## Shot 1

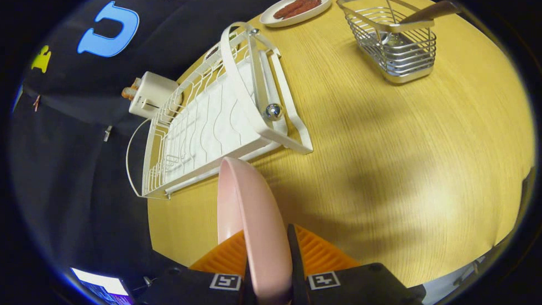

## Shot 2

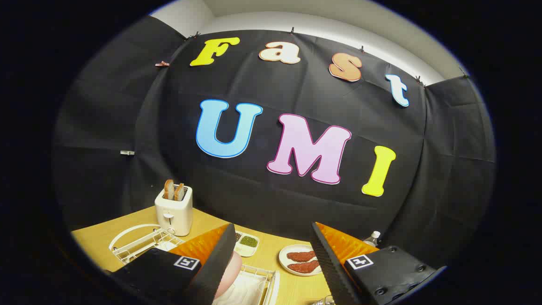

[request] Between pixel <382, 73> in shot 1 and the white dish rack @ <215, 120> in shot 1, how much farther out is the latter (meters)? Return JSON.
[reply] {"value_m": 0.177}
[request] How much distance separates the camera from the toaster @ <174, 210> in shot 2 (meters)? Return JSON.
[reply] {"value_m": 0.391}
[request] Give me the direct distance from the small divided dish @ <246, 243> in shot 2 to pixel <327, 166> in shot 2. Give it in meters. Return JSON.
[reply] {"value_m": 0.522}
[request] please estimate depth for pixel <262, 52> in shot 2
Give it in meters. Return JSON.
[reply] {"value_m": 0.735}
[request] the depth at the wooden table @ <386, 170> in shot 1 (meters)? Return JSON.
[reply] {"value_m": 0.149}
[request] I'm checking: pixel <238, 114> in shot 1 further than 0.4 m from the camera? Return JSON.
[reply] {"value": false}
